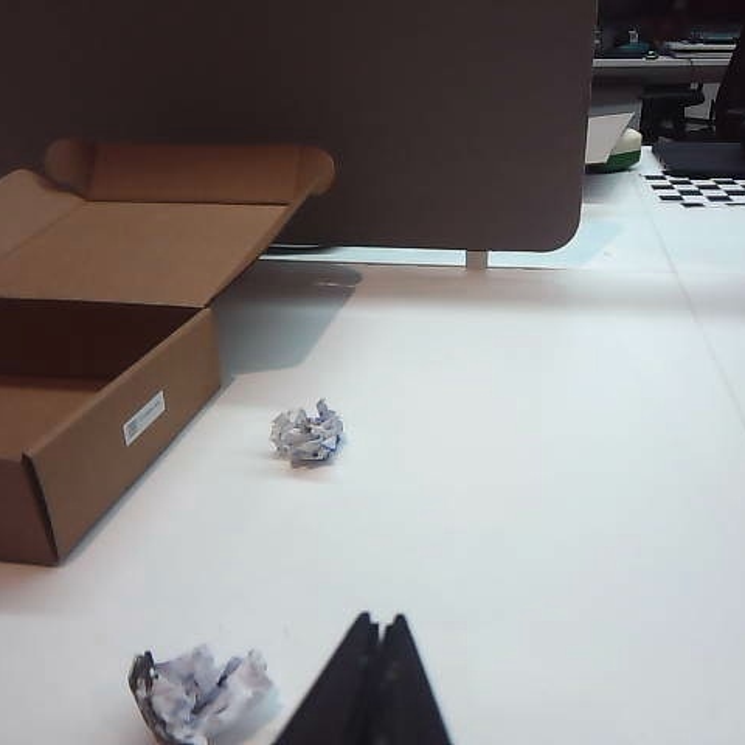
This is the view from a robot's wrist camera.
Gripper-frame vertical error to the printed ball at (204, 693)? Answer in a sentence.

The up/down offset of the printed ball at (204, 693) from the tool axis, in the gripper frame, is 15.6 cm down.

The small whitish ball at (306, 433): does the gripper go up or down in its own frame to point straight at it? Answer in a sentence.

For pointing at the small whitish ball at (306, 433), the required vertical shift in the tool frame is down.

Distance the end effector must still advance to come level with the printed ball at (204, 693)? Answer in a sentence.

The forward offset of the printed ball at (204, 693) from the gripper's fingertips along the tool axis is 9.6 cm.

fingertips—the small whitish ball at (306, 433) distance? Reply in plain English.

Straight-line range from the fingertips to the small whitish ball at (306, 433): 32.2 cm.

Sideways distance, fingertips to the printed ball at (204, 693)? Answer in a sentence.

Compared with the fingertips, the printed ball at (204, 693) sits off to the side by 8.4 cm left.

